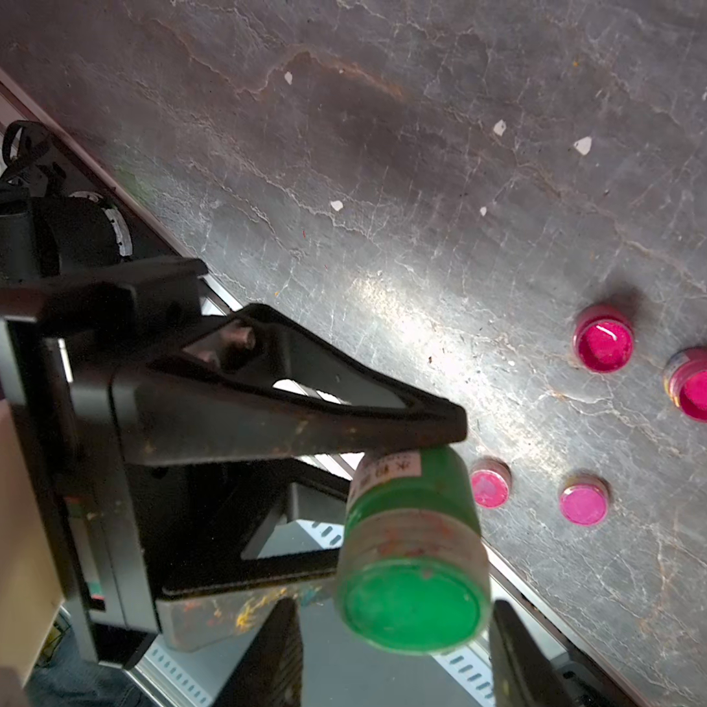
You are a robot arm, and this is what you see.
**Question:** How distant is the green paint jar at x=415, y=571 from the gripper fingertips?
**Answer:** 0.7 in

